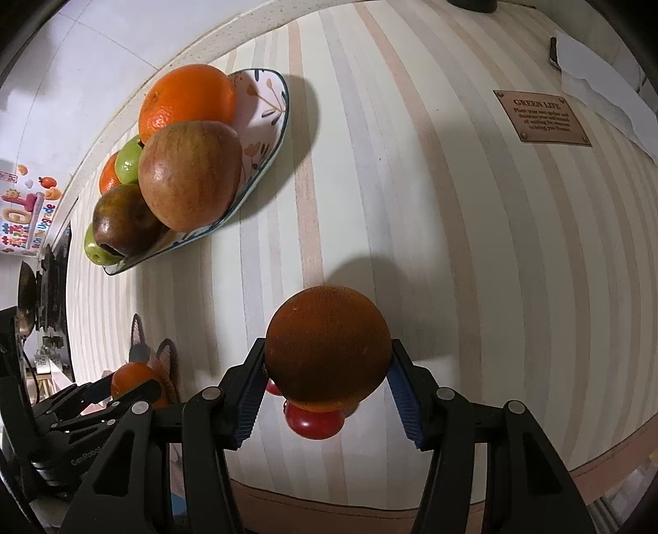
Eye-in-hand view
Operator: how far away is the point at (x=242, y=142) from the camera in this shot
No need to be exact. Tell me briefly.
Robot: About 17 cm from the camera.
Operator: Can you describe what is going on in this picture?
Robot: A black two-jawed gripper is reaching over a striped surface towards a round, brownish-orange fruit with something red and shiny beside it. Off to the left, a patterned dish holds several pieces of fruit. A small plaque is fixed near the upper right, and tiled floor shows at the top left.
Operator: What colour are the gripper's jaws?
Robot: The gripper's jaws are mostly black.
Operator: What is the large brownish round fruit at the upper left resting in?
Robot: A patterned dish
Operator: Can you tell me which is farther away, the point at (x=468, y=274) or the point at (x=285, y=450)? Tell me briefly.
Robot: The point at (x=285, y=450) sits farther back.
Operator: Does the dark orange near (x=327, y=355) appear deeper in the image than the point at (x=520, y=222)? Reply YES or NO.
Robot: NO
